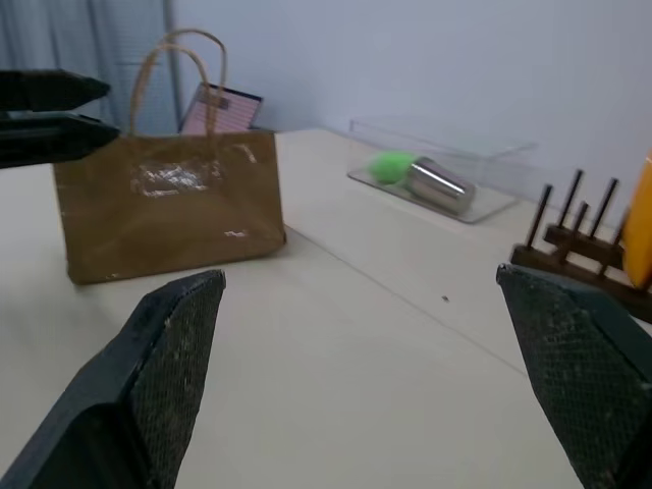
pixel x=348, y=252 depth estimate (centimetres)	45
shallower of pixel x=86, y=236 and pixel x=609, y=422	pixel x=609, y=422
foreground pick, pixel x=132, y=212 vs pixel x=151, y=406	pixel x=151, y=406
